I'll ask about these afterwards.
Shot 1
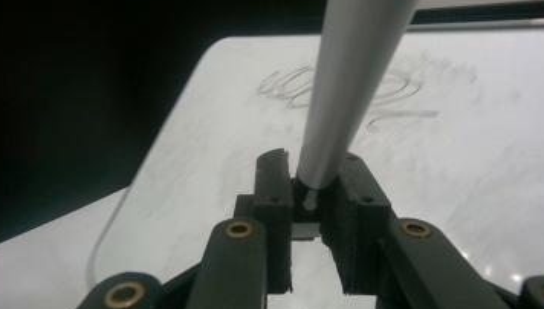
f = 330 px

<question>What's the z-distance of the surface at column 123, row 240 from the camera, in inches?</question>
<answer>12.9</answer>
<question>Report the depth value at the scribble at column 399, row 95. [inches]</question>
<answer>8.3</answer>
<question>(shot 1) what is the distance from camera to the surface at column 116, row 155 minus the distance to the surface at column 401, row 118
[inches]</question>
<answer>14.4</answer>
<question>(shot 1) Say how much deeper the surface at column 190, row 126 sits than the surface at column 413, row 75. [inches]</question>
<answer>5.2</answer>
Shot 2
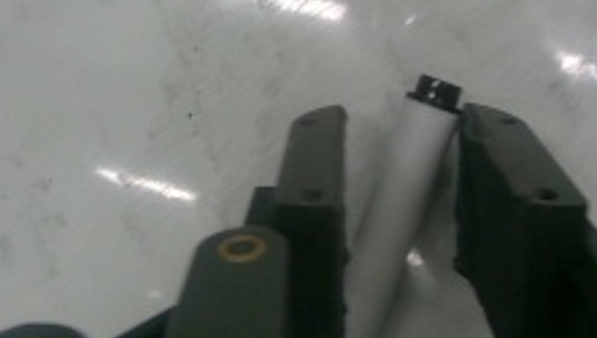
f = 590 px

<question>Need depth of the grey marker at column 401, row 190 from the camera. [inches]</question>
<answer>3.6</answer>
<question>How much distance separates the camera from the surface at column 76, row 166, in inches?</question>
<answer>5.0</answer>
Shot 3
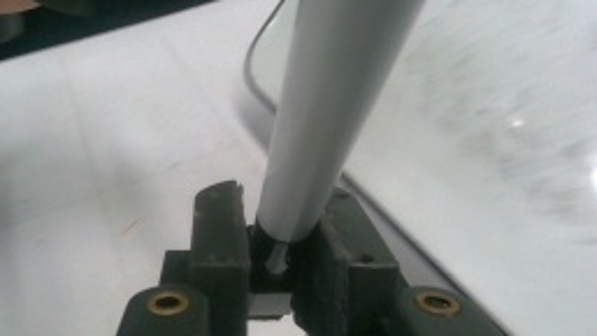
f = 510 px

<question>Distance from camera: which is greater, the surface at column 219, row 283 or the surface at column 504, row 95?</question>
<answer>surface at column 504, row 95</answer>
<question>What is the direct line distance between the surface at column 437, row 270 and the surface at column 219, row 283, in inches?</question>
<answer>5.7</answer>
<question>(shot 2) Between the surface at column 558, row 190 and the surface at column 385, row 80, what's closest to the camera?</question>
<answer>surface at column 558, row 190</answer>
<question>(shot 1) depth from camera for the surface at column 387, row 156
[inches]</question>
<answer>7.8</answer>
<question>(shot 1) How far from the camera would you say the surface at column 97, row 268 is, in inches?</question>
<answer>13.2</answer>
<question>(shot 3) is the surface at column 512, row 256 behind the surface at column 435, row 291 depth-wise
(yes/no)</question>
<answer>Yes.</answer>
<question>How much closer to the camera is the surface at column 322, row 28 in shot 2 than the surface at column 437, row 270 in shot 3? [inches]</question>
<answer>3.5</answer>
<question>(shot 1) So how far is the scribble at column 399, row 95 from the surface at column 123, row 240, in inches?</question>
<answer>11.2</answer>
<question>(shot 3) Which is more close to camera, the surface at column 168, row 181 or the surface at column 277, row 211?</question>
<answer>surface at column 277, row 211</answer>
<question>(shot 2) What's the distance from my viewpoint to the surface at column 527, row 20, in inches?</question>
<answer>4.0</answer>
